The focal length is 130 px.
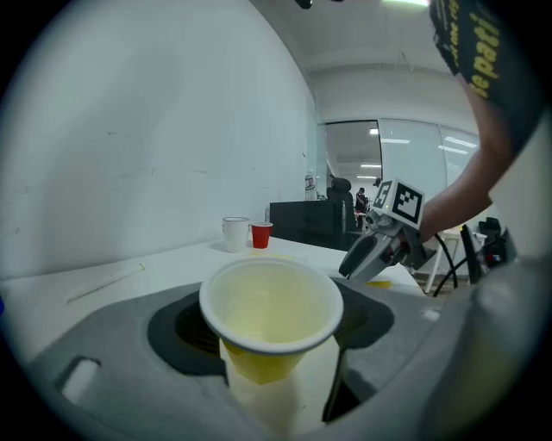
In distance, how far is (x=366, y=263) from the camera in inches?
7.03

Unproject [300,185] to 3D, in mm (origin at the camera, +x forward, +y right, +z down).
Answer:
(1225, 230, -320)

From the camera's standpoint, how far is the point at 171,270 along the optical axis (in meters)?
0.217

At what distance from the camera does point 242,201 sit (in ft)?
1.892

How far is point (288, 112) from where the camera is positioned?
873mm

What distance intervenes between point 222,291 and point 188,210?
0.386 metres

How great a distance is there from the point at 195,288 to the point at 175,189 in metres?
0.376

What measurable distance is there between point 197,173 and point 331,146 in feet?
7.919

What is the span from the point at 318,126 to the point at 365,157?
3.180 feet

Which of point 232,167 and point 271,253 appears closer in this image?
point 271,253

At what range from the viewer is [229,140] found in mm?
466

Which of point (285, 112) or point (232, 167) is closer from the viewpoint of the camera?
point (232, 167)

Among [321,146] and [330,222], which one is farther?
[321,146]

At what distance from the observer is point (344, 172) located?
2.075 metres

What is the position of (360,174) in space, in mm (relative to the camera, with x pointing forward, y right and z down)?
(1950, 1433, -761)

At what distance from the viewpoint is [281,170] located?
2.828 ft

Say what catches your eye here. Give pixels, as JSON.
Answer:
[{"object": "yellow cup", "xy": [271, 304]}]

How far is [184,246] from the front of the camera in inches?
14.14
